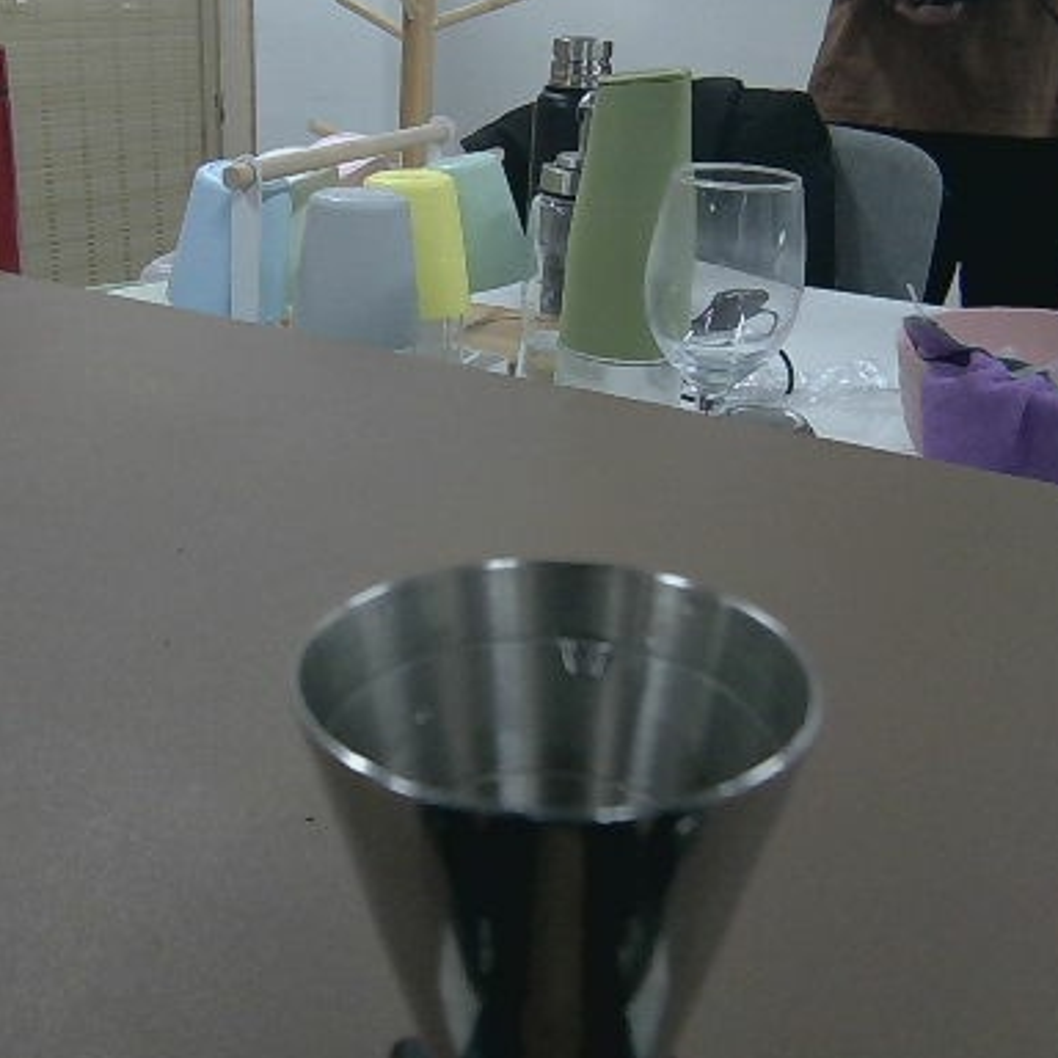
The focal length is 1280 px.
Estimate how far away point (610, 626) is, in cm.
13.0
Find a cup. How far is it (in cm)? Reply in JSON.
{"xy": [557, 745], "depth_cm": 13.2}
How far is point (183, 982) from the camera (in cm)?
24.8
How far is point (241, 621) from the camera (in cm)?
38.0
